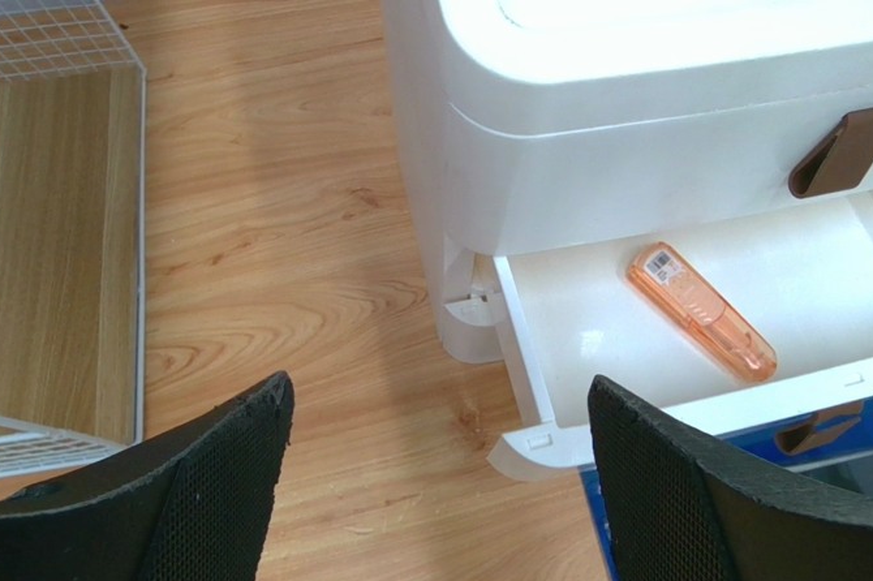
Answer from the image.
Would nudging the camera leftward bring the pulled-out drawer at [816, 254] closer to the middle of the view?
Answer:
no
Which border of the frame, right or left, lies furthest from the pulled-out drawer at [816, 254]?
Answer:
left
